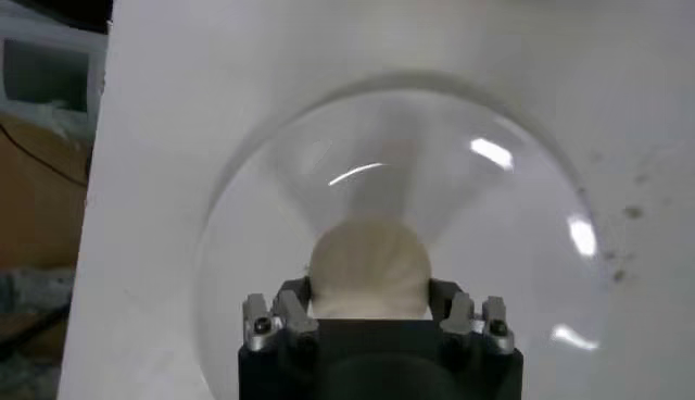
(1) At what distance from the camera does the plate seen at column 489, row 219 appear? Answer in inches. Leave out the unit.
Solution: 11.3
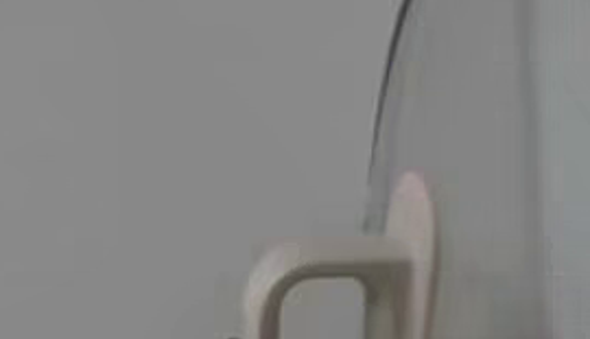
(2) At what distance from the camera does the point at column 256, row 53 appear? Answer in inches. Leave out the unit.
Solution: 22.3
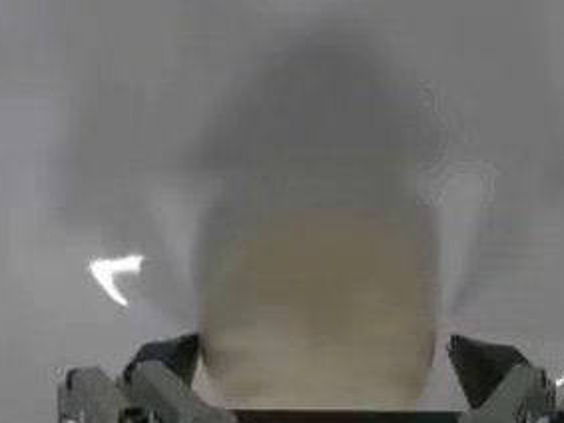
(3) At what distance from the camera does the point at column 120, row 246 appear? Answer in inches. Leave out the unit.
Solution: 9.0
